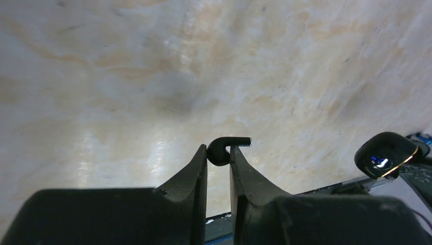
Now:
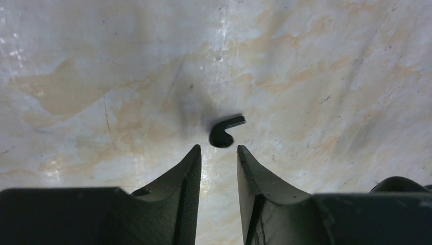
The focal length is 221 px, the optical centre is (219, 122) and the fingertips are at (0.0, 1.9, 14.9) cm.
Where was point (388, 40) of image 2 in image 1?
[400, 16]
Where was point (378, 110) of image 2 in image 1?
[371, 84]
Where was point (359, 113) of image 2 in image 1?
[360, 82]
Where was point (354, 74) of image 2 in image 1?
[370, 42]
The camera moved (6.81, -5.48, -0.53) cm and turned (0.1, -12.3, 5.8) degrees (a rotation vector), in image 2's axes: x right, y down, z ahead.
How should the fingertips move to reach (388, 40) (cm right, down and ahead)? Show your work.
Match in image 1: (400, 16)
Lens distortion: small
Corrected for the turn = (400, 16) rotated by (-0.1, 12.3, -5.8) degrees = (481, -33)
Disparity in x = 481 - 388 = 93 px
Pixels from centre = 481 - 219 = 262 px
Depth = (focal length × move right - pixels from centre × move ahead) / disparity = (221 × 6.81 - 262 × (-0.53)) / 93 = (1505.01 - (-138.86)) / 93 = 1643.87 / 93 = 17.7 cm
Right of the camera ≈ 13.7 cm
Down from the camera ≈ -6.7 cm
Offset = (right, down, depth) - fingertips = (13.7, -6.7, 17.7) - (0.0, 1.9, 14.9) = (13.7, -8.6, 2.8) cm
Is that point where the fingertips would close? no
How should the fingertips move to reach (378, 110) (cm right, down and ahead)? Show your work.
Match in image 1: (371, 84)
Lens distortion: small
Corrected for the turn = (371, 84) rotated by (-0.1, 12.3, -5.8) degrees = (448, 56)
Disparity in x = 448 - 378 = 70 px
Pixels from centre = 448 - 219 = 229 px
Depth = (focal length × move right - pixels from centre × move ahead) / disparity = (221 × 6.81 - 229 × (-0.53)) / 70 = (1505.01 - (-121.37)) / 70 = 1626.38 / 70 = 23.2 cm
Right of the camera ≈ 16.9 cm
Down from the camera ≈ -1.3 cm
Offset = (right, down, depth) - fingertips = (16.9, -1.3, 23.2) - (0.0, 1.9, 14.9) = (16.9, -3.2, 8.3) cm
Is that point where the fingertips would close? no
